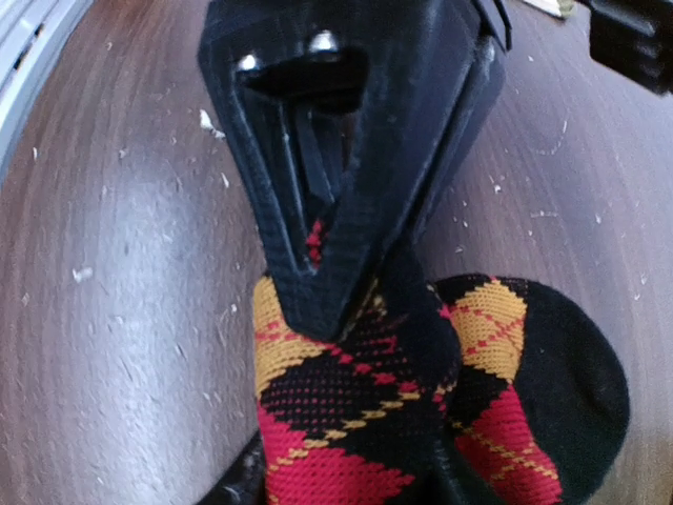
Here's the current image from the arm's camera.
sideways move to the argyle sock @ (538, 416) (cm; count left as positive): -5.5
